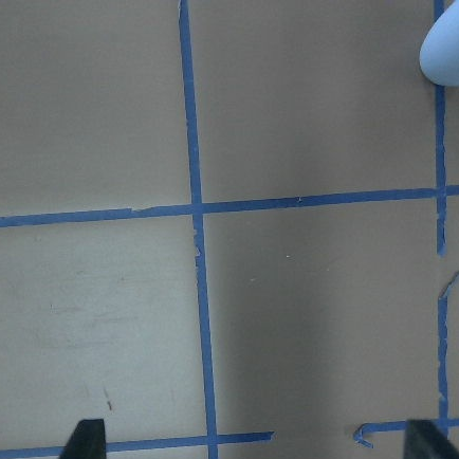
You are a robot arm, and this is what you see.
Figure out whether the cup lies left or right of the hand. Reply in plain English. My answer: right.
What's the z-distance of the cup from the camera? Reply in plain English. The depth is 403 mm.
